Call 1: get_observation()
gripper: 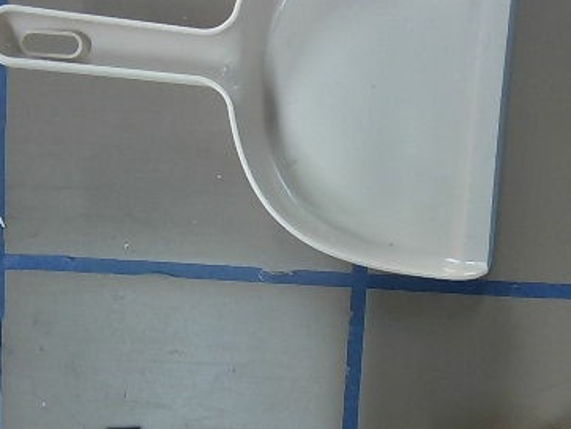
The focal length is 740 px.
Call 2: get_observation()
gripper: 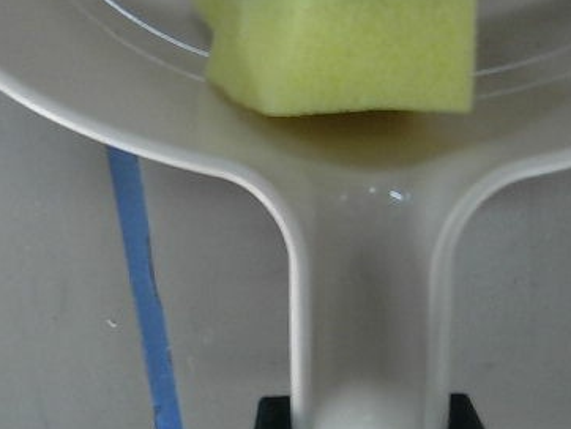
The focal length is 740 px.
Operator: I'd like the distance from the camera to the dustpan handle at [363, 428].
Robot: roughly 15 cm
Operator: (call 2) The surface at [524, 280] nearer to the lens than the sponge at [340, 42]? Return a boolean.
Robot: false
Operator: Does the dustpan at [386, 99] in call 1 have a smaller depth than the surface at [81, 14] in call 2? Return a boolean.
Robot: false
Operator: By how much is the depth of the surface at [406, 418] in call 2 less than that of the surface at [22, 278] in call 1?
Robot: 35 cm
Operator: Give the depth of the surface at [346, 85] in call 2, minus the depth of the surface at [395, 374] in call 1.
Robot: -32 cm
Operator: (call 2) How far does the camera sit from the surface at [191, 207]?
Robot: roughly 24 cm
